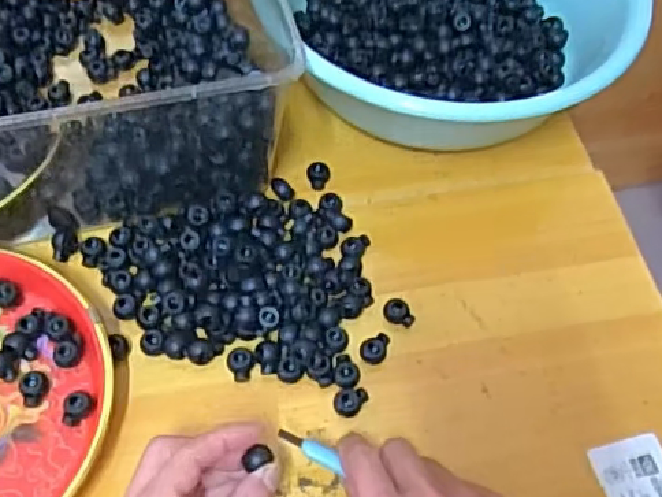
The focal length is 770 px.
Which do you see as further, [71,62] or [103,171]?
[71,62]

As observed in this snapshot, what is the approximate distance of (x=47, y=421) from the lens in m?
0.47

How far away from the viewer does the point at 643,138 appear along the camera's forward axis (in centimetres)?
99.9

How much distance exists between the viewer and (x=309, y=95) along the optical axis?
0.61m

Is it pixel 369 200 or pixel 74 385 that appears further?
pixel 369 200

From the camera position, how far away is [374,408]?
0.49 metres

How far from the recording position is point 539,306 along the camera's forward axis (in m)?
0.53

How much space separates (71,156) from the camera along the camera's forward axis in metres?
0.55

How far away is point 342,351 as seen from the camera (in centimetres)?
50.5

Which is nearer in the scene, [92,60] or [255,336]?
[255,336]

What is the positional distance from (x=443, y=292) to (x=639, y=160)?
0.62 metres

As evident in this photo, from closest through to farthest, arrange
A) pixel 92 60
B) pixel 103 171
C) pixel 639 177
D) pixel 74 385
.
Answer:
pixel 74 385
pixel 103 171
pixel 92 60
pixel 639 177

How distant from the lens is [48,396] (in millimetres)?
480

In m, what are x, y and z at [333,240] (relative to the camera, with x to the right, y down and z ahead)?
(0.001, -0.006, 0.546)

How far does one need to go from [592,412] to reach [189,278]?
0.916 ft

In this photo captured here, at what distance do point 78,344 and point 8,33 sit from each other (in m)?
0.27

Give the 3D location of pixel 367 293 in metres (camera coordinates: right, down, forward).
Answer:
(0.025, 0.031, 0.529)

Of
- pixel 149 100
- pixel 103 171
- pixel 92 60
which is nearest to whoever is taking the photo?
pixel 149 100

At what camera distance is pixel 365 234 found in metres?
0.55

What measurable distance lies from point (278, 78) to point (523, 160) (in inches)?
9.19

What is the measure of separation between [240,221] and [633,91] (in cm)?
60.3

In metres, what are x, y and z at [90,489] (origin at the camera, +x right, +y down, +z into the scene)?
(-0.144, 0.145, 0.457)

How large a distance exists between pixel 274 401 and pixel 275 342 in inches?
1.49
